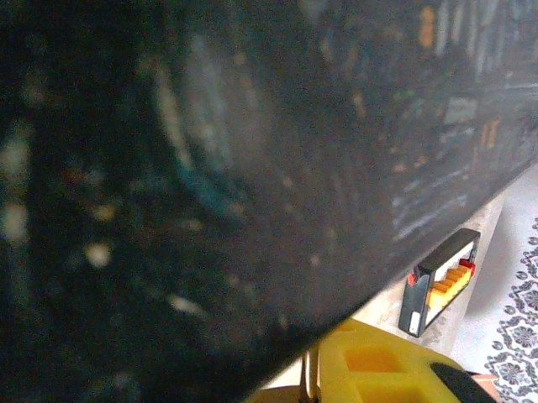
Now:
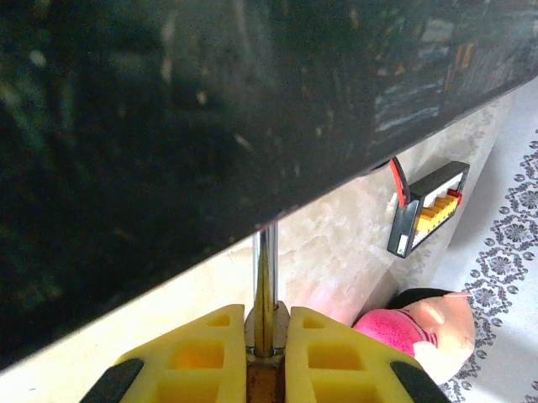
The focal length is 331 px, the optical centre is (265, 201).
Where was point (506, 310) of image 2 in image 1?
[537, 389]
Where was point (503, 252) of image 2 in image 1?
[525, 321]
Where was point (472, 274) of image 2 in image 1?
[494, 346]
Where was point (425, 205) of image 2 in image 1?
[437, 279]
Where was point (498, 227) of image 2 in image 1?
[517, 293]
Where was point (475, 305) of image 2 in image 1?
[501, 382]
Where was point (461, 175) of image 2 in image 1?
[472, 243]
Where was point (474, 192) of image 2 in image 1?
[487, 255]
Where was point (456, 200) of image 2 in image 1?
[470, 270]
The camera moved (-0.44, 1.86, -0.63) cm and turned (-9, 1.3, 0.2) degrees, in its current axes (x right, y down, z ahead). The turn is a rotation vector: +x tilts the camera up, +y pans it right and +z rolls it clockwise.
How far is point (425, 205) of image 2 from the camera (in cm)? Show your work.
In image 1: (437, 279)
Lens distortion: small
With the camera's turn undone = (437, 279) rotated by (9, -1.3, -0.2) degrees = (424, 225)
Parallax in y = 225 - 205 = 20 px
Pixels from centre = 225 - 201 = 24 px
Depth = (focal length * move down - pixels from centre * move ahead) / parallax = (331 * 1.86 - 24 * (-0.63)) / 20 = (615.66 - (-15.12)) / 20 = 630.78 / 20 = 31.5 cm
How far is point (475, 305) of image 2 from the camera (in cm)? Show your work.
In image 1: (501, 382)
Lens distortion: small
With the camera's turn undone = (501, 382) rotated by (9, -1.3, -0.2) degrees = (475, 317)
Parallax in y = 317 - 305 = 12 px
Pixels from centre = 317 - 201 = 116 px
Depth = (focal length * move down - pixels from centre * move ahead) / parallax = (331 * 1.86 - 116 * (-0.63)) / 12 = (615.66 - (-73.08)) / 12 = 688.74 / 12 = 57.4 cm
